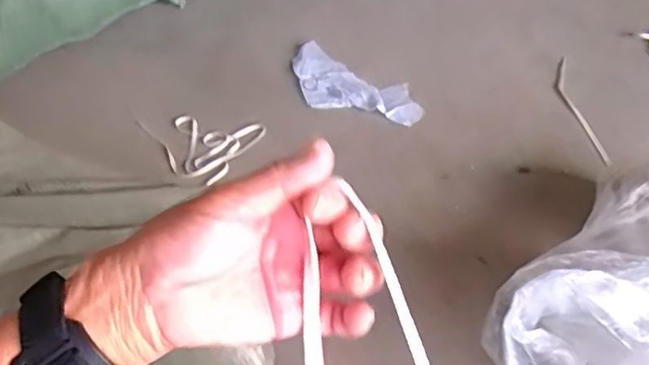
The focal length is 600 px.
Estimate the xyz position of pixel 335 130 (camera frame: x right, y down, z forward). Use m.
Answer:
(0.021, -0.092, 1.073)

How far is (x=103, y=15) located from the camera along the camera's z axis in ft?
4.24

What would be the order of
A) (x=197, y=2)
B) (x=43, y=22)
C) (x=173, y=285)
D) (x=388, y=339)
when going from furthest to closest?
(x=197, y=2) > (x=43, y=22) > (x=388, y=339) > (x=173, y=285)

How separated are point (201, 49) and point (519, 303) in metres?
0.97

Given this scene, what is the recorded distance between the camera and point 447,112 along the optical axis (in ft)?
3.43

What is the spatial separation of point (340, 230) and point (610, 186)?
25.03 inches

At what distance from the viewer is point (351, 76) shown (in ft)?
3.83

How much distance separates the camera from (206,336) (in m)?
0.28

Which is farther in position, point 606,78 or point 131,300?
point 606,78

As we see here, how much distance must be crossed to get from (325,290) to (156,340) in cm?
8.3

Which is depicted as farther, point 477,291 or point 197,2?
point 197,2

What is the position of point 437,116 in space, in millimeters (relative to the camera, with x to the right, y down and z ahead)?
(200, -115, 1045)

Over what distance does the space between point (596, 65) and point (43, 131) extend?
3.560 feet

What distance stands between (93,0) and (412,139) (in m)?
0.73

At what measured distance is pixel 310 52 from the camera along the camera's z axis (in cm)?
122.0

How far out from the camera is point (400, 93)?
3.606 feet

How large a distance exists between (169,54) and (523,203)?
0.83 m

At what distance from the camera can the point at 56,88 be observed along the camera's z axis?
1250 mm

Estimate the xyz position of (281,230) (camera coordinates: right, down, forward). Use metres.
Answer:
(-0.021, 0.024, 0.301)

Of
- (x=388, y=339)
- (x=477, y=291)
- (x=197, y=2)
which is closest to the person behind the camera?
(x=388, y=339)

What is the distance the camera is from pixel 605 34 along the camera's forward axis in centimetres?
112.6

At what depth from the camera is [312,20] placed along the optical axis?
4.434 feet
